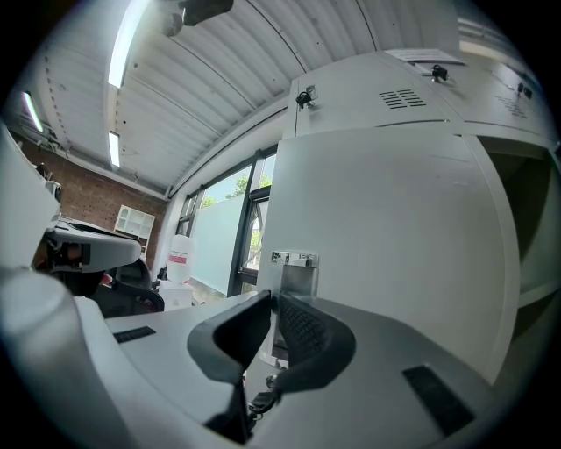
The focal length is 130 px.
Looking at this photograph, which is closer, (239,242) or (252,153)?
(239,242)

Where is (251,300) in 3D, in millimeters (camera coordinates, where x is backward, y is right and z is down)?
(-88, -19, 53)

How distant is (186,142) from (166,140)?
1.287ft

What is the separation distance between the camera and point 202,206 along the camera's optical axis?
237.2 cm

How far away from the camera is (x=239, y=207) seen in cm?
162.3

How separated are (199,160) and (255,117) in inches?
53.93

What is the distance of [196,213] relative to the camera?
2.415 meters

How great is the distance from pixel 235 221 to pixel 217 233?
1.268ft

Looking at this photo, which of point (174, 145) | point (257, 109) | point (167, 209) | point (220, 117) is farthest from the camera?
point (167, 209)

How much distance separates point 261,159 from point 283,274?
5.766 ft

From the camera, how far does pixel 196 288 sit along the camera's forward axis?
1.799 metres

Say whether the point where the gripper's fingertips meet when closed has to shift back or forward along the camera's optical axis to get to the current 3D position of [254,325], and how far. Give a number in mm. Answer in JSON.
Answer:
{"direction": "back", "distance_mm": 27}

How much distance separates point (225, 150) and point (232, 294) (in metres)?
1.819

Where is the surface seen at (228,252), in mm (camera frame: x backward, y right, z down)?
(-1519, -584, 298)

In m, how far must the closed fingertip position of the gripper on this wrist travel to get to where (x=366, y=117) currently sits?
0.266

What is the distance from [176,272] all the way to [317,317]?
4.530ft

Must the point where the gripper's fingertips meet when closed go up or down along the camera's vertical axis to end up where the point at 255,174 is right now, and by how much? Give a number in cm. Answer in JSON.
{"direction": "up", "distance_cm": 68.3}

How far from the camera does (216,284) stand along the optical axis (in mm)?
1509

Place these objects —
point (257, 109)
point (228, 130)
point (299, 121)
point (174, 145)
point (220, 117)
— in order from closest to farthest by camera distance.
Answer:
point (299, 121) → point (257, 109) → point (220, 117) → point (228, 130) → point (174, 145)

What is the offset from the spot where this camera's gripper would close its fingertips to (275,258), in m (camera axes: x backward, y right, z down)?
(-0.006, 0.006, -0.026)

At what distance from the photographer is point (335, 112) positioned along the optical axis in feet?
0.595

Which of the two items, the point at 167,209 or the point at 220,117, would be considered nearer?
the point at 220,117

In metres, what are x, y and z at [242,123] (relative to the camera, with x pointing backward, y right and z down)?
(-1.342, -0.423, -1.272)

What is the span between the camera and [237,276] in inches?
46.84

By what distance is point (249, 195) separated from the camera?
139.3 cm

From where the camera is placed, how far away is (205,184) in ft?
8.389

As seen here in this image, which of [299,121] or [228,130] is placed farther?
[228,130]
